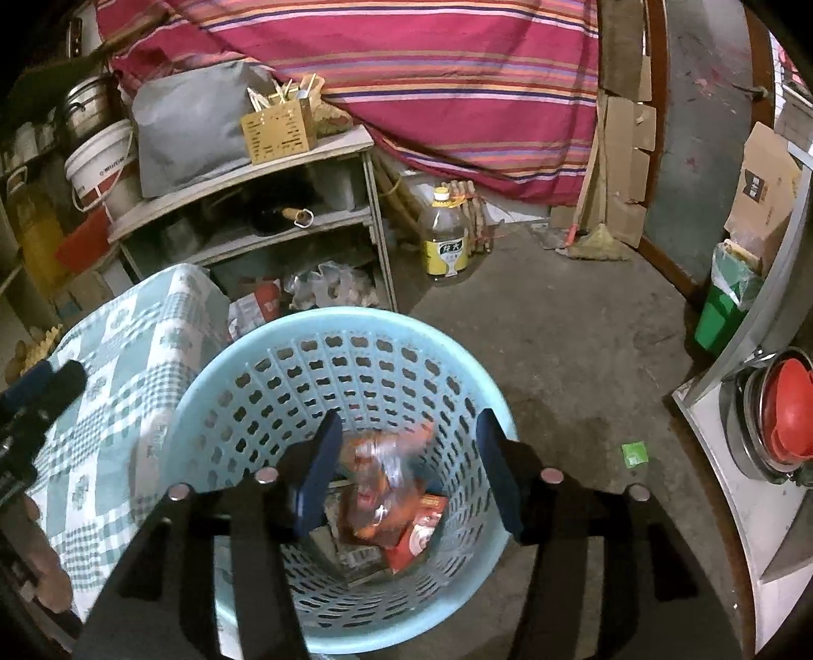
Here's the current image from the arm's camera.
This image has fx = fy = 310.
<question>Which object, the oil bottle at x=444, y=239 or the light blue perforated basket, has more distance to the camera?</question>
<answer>the oil bottle</answer>
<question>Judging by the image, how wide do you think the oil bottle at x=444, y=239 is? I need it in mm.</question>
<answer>151 millimetres</answer>
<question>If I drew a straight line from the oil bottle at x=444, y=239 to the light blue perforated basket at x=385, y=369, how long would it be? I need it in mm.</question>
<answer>786 millimetres</answer>
